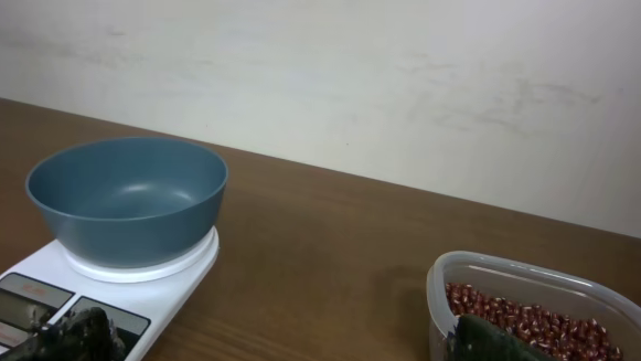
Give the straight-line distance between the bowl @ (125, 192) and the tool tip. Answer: The fingertips are 349 mm from the bowl @ (125, 192).
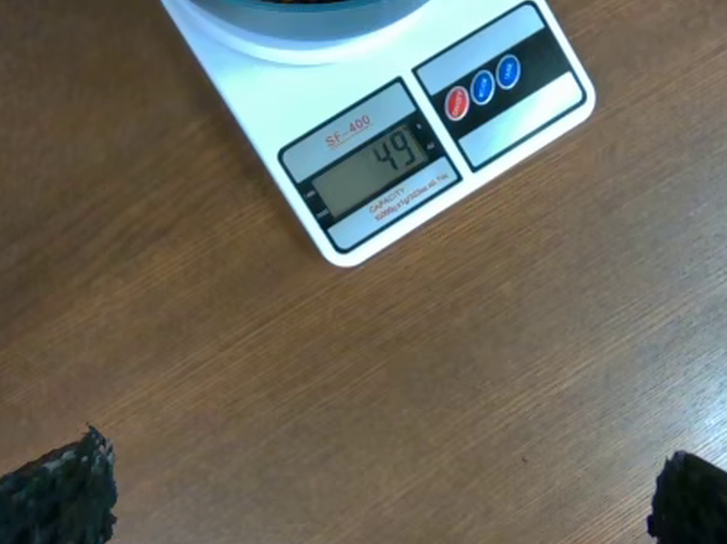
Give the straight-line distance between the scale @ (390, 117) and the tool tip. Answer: The fingertips are 204 mm from the scale @ (390, 117).
